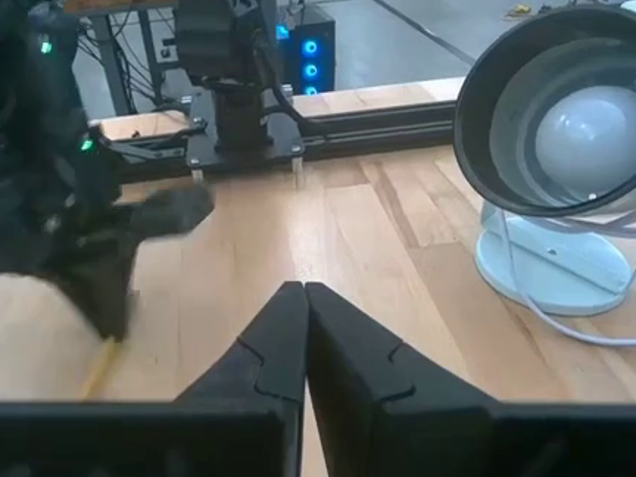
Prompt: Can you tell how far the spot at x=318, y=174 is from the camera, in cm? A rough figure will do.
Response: Around 50 cm.

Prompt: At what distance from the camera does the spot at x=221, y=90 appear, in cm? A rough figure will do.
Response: The depth is 47 cm.

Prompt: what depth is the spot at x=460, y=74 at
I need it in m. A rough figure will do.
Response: 2.95 m, roughly.

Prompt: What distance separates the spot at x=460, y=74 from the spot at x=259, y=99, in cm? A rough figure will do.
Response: Around 276 cm.

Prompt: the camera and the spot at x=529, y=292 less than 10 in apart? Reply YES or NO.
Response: NO

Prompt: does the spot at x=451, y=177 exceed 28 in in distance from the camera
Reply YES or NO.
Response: NO

